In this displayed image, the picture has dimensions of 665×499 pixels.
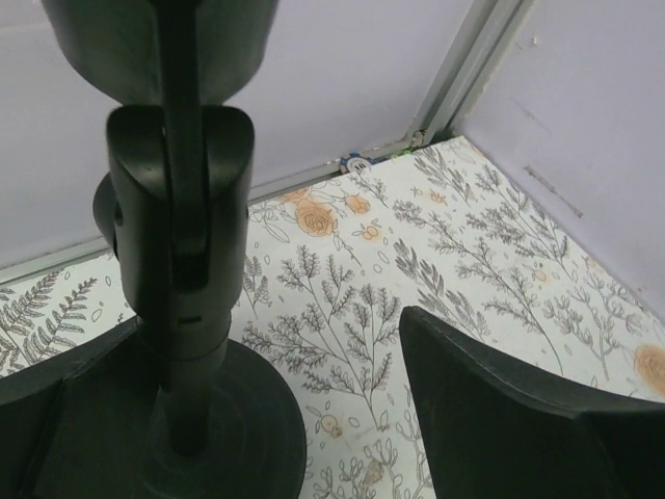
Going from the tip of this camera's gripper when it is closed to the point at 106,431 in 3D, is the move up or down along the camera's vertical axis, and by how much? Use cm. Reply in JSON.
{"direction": "down", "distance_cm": 2.0}

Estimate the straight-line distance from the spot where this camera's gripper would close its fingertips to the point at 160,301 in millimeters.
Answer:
64

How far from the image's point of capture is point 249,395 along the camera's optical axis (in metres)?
0.217

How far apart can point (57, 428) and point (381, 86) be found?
348 millimetres

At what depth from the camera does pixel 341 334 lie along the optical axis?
0.879 ft

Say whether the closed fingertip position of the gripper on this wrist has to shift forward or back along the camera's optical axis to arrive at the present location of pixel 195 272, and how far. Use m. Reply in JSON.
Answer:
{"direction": "back", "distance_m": 0.063}

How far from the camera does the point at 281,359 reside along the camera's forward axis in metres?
0.248

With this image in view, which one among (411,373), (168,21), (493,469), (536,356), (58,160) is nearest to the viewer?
(168,21)

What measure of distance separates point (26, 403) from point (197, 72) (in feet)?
0.193

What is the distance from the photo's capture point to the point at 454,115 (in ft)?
1.421

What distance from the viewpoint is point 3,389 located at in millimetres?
72

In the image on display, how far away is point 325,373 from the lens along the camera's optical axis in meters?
0.250

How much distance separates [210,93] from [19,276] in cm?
23.7

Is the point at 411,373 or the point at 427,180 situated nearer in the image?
the point at 411,373

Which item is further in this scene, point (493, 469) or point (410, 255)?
point (410, 255)

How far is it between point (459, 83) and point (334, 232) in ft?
0.648

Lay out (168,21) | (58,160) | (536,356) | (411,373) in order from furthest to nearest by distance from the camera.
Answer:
1. (536,356)
2. (58,160)
3. (411,373)
4. (168,21)

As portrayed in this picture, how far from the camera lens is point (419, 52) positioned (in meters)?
0.366

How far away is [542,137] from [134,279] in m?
0.386

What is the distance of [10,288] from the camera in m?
0.230

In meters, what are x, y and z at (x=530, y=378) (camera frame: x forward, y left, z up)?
(0.088, -0.037, -0.025)

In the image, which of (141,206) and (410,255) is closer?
(141,206)

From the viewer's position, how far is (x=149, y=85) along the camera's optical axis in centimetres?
7.2

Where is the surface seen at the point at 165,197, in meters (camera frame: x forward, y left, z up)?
(0.072, 0.028, 0.009)

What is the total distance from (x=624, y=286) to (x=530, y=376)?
0.342 meters

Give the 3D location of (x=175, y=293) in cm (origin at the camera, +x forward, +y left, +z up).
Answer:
(8.6, 3.1, -0.9)

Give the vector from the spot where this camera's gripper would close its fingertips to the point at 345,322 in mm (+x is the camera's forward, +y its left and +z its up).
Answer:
(125, -23, -24)
